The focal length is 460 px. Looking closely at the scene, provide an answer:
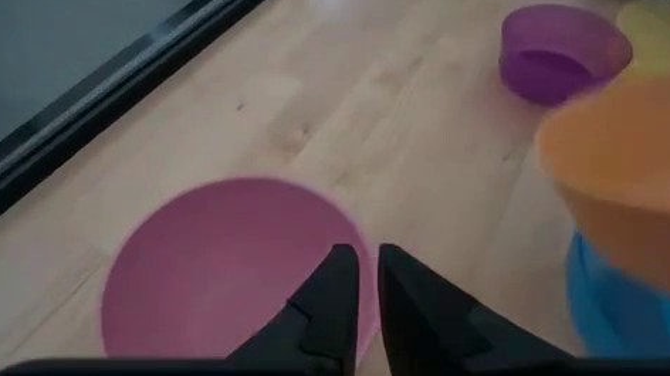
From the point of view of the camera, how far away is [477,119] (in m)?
0.427

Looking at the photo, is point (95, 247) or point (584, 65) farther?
point (584, 65)

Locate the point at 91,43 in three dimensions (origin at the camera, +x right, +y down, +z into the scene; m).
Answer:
(-0.909, -0.540, 1.693)

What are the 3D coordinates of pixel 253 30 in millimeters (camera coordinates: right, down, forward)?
(-92, -177, 514)

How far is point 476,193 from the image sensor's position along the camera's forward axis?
1.227 ft

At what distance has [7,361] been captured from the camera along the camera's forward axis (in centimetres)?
28.6

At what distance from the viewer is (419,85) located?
45.8 cm

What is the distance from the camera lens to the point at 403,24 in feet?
1.718

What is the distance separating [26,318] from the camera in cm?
30.4

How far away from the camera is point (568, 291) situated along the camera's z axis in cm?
29.1

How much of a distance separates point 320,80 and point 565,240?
0.870 ft

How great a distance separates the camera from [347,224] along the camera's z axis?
0.271 meters

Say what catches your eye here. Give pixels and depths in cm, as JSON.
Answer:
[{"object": "purple bowl", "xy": [561, 50], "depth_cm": 48.6}]

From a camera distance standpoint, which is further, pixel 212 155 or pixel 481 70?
pixel 481 70

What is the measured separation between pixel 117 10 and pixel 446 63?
176.8 cm

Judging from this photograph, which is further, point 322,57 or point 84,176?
point 322,57

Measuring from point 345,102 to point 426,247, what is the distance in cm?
17.0
